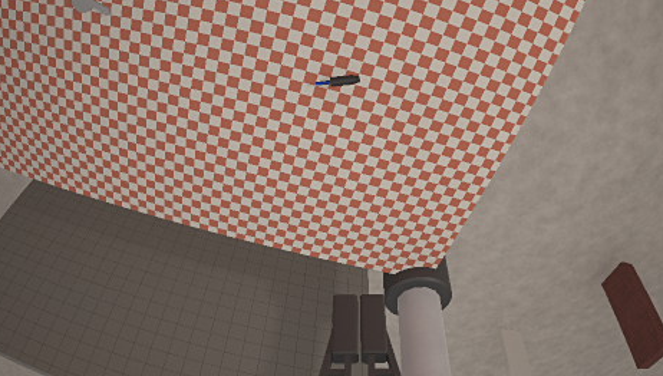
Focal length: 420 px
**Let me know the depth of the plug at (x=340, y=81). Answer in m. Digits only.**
0.367

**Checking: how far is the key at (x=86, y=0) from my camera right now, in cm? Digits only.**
33.1

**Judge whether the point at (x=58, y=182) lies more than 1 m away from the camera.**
no

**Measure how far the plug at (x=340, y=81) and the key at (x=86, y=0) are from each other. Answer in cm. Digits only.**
25.9

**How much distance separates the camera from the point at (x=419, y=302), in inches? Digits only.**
19.5

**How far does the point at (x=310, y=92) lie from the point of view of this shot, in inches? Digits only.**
15.2

